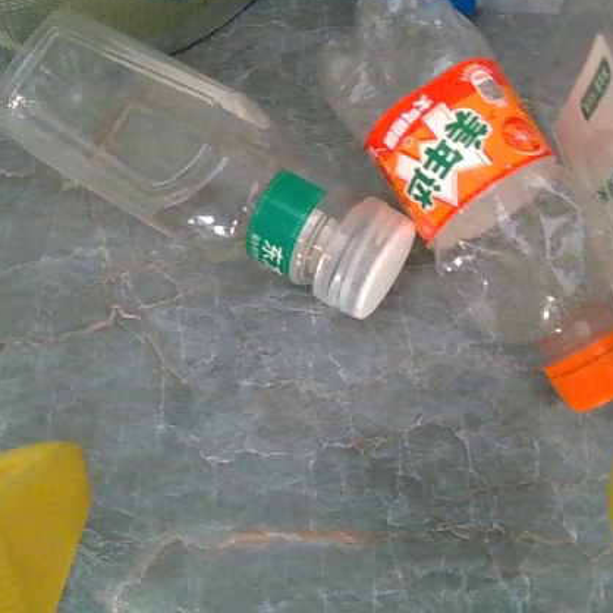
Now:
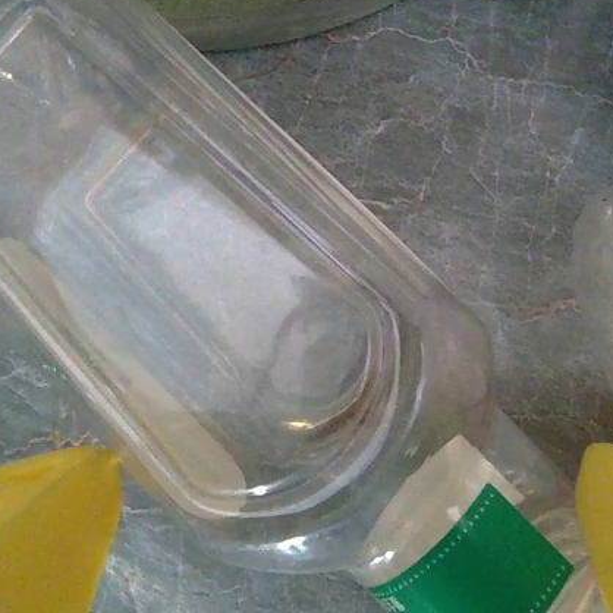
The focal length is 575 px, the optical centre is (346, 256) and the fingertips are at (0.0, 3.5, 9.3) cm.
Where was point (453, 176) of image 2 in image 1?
[288, 87]
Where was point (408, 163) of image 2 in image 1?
[263, 87]
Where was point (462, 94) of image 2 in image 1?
[285, 45]
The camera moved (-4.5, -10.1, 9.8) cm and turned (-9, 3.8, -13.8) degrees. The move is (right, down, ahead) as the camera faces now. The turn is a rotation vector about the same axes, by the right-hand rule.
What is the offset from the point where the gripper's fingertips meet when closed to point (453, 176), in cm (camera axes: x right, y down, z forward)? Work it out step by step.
Match in image 1: (288, 87)
Lens distortion: small
Without the rotation = (288, 87) rotated by (9, -3.8, 13.8) degrees = (301, -32)
Disparity in y = -32 − 176 = -208 px
Pixels from centre = -32 − 256 = -288 px
Depth = (focal length × move down − pixels from centre × move ahead) ÷ disparity = (575 × (-10.1) − (-288) × 9.8) ÷ (-208) = (-5807.5 − (-2822.4)) ÷ (-208) = -2985.1 ÷ (-208) = 14.4 cm
Right of the camera = (x − centre x) × depth ÷ focal length = (453 − 346) × 14.4 ÷ 575 = 2.7 cm
Down from the camera = (y − centre y) × depth ÷ focal length = (176 − 256) × 14.4 ÷ 575 = -2.0 cm
From the fingertips = (right, down, depth) − fingertips = (2.7, -2.0, 14.4) − (0.0, 3.5, 9.3) = (2.7, -5.5, 5.1) cm
Between the fingers? no
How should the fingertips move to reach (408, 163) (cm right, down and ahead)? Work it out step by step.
Match in image 1: (263, 87)
Lens distortion: small
Without the rotation = (263, 87) rotated by (9, -3.8, 13.8) degrees = (275, -40)
Disparity in y = -40 − 163 = -203 px
Pixels from centre = -40 − 256 = -296 px
Depth = (focal length × move down − pixels from centre × move ahead) ÷ disparity = (575 × (-10.1) − (-296) × 9.8) ÷ (-203) = (-5807.5 − (-2900.8)) ÷ (-203) = -2906.7 ÷ (-203) = 14.3 cm
Right of the camera = (x − centre x) × depth ÷ focal length = (408 − 346) × 14.3 ÷ 575 = 1.5 cm
Down from the camera = (y − centre y) × depth ÷ focal length = (163 − 256) × 14.3 ÷ 575 = -2.3 cm
From the fingertips = (right, down, depth) − fingertips = (1.5, -2.3, 14.3) − (0.0, 3.5, 9.3) = (1.5, -5.8, 5.0) cm
Between the fingers? no
